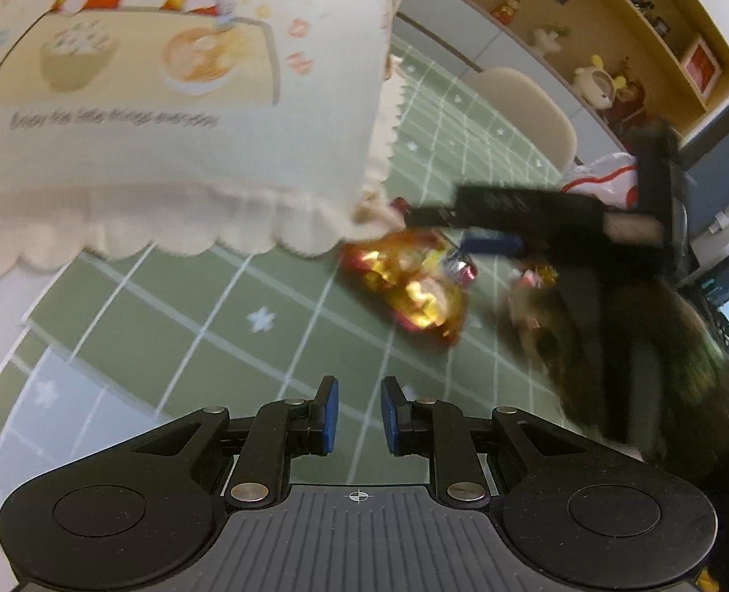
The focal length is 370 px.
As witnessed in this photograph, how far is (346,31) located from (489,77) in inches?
36.77

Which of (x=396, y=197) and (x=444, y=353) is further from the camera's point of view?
(x=396, y=197)

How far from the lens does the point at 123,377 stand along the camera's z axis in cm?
14.1

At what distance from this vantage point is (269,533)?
5.0 cm

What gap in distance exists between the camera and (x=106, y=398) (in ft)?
0.433

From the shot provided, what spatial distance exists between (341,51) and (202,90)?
9.0 centimetres

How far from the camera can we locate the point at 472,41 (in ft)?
3.507

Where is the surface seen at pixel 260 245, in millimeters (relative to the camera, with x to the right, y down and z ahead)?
(-64, -31, 217)

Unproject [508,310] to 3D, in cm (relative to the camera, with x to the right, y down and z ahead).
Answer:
(13.8, 1.4, 33.3)

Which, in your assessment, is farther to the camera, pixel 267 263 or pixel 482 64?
pixel 482 64

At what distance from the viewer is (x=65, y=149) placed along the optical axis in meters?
0.129

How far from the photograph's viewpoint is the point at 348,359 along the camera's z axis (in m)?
0.213

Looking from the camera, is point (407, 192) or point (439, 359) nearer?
point (439, 359)

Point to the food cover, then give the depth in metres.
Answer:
(159,119), 0.155 metres

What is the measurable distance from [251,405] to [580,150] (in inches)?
61.13

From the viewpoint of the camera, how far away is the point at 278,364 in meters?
0.188

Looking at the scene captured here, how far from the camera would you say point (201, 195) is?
19.4cm

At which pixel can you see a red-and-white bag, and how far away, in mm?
(596, 183), 466 mm

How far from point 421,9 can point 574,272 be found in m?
1.338
